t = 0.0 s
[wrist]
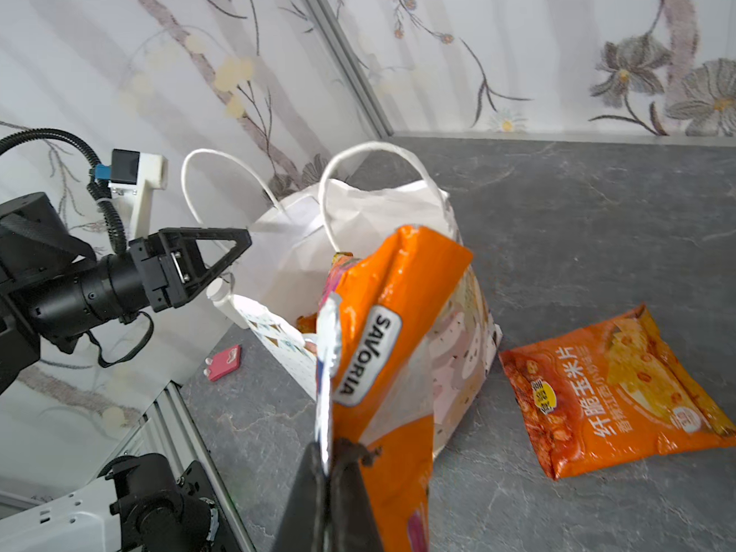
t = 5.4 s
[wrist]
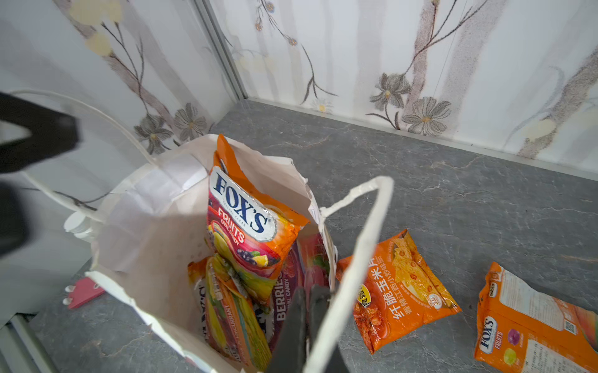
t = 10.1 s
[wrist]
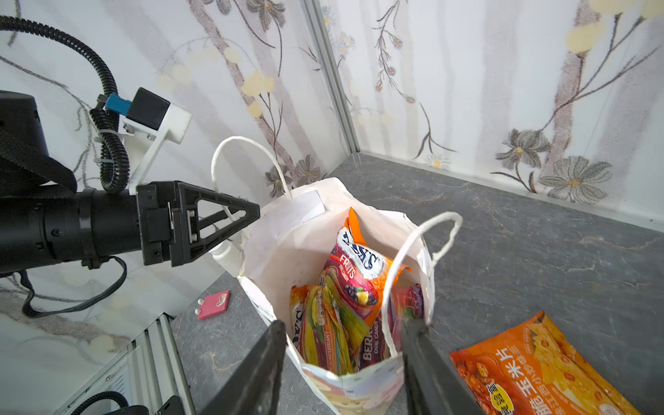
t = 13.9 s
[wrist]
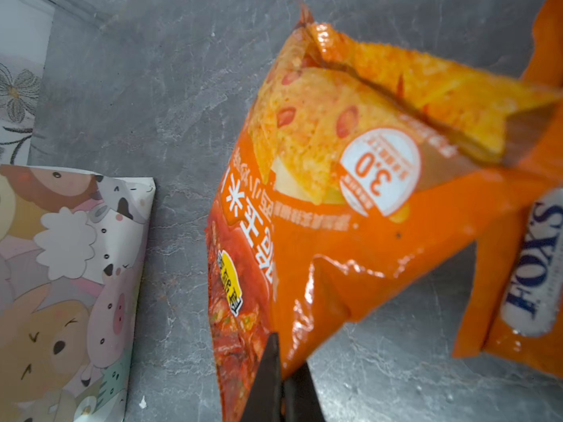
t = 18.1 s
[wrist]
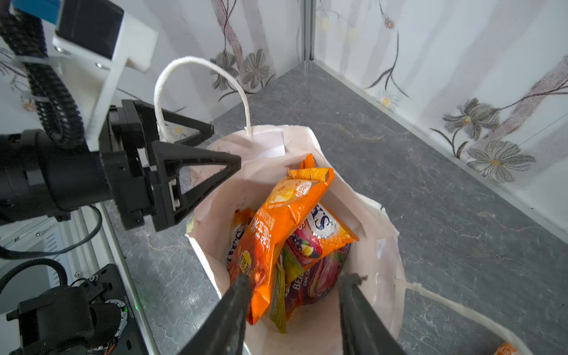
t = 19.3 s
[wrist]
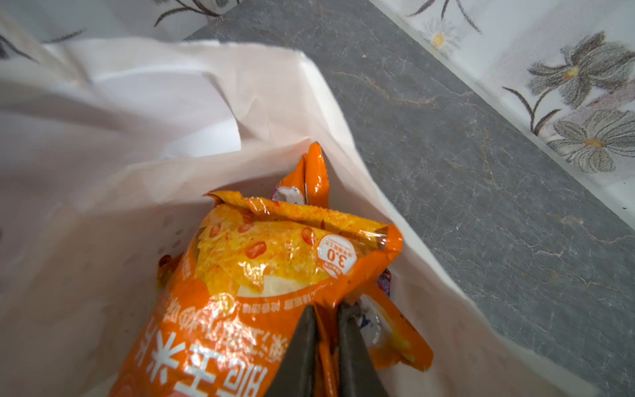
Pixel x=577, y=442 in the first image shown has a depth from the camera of 14.7 in.
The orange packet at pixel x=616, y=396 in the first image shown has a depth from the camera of 15.1 in.
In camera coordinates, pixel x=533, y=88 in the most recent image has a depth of 14.0 in.
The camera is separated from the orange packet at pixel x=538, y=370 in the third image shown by 11.9 in.
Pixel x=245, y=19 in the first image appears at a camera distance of 26.0 in.
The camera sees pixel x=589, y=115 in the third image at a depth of 15.7 in.
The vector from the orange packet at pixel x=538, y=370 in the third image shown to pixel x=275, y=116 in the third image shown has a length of 27.7 in.
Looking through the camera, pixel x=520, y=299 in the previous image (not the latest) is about 14.1 in away.
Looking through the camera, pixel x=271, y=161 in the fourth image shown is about 3.8 in away.
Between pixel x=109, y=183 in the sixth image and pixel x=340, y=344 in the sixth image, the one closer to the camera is pixel x=340, y=344 in the sixth image.
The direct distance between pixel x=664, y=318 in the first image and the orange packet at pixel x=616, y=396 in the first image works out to 4.1 in.
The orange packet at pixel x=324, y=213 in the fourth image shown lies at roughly 3.0 in from the camera.
